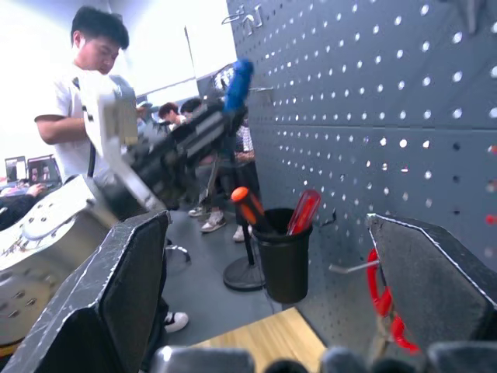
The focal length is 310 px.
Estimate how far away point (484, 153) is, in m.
0.212
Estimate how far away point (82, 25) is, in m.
1.096
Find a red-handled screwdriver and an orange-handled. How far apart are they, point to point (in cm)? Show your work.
Red-handled screwdriver: at (303, 212), depth ≈ 37.5 cm
Orange-handled: at (248, 205), depth ≈ 38.3 cm
Gap across the image ≈ 6.7 cm
Depth gap = 38.3 - 37.5 = 0.8 cm
Total distance = sqrt(gap across the image^2 + depth gap^2) = sqrt(6.7^2 + 0.8^2) = 6.7 cm
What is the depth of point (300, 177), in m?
0.492
